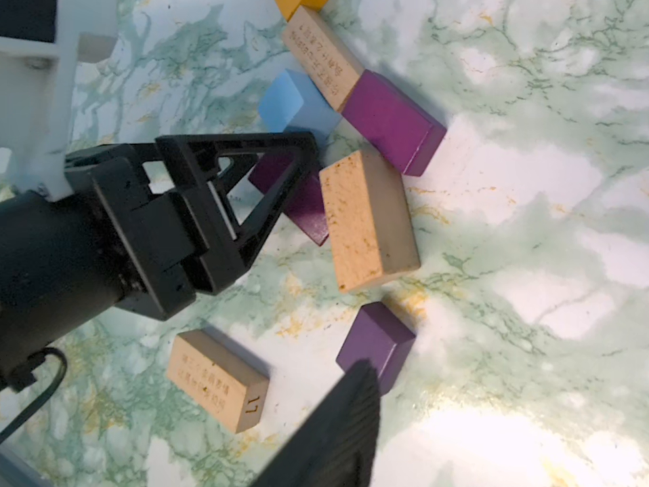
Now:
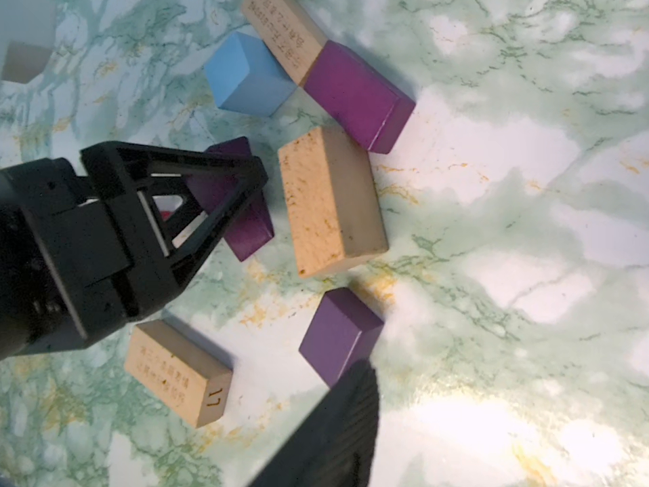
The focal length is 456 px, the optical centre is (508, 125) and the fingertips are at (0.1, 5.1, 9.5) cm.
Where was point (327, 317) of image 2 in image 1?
[363, 329]
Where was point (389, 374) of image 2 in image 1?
[421, 384]
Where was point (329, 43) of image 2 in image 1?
[366, 72]
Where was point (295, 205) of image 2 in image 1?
[335, 224]
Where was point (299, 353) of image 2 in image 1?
[336, 363]
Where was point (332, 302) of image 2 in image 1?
[368, 316]
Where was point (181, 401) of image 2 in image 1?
[222, 407]
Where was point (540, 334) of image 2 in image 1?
[565, 349]
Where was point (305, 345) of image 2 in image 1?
[341, 356]
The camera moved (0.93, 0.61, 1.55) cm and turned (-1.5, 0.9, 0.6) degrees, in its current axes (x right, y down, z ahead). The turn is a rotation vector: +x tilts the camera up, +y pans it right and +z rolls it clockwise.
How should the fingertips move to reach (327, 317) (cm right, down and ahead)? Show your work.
In image 1: (363, 329)
Lens distortion: small
Corrected for the turn = (363, 329) rotated by (1.5, -0.9, -0.6) degrees = (359, 317)
Shift in x = 359 - 327 = 32 px
Pixels from centre = 359 - 508 = -149 px
Depth = (focal length * move right - pixels from centre * move ahead) / shift = (456 * 0.93 - (-149) * 1.55) / 32 = (424.08 - (-230.95)) / 32 = 655.03 / 32 = 20.5 cm
Right of the camera ≈ -8.2 cm
Down from the camera ≈ 8.1 cm
Offset = (right, down, depth) - fingertips = (-8.2, 8.1, 20.5) - (0.1, 5.1, 9.5) = (-8.3, 3.0, 11.0) cm
Would closing now pinch that exact spot? no
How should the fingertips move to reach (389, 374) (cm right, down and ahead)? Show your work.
In image 1: (421, 384)
Lens distortion: small
Corrected for the turn = (421, 384) rotated by (1.5, -0.9, -0.6) degrees = (417, 370)
Shift in x = 417 - 389 = 28 px
Pixels from centre = 417 - 508 = -91 px
Depth = (focal length * move right - pixels from centre * move ahead) / shift = (456 * 0.93 - (-91) * 1.55) / 28 = (424.08 - (-141.05)) / 28 = 565.13 / 28 = 20.2 cm
Right of the camera ≈ -5.3 cm
Down from the camera ≈ 10.3 cm
Offset = (right, down, depth) - fingertips = (-5.3, 10.3, 20.2) - (0.1, 5.1, 9.5) = (-5.4, 5.2, 10.7) cm
Would closing now pinch that exact spot? no
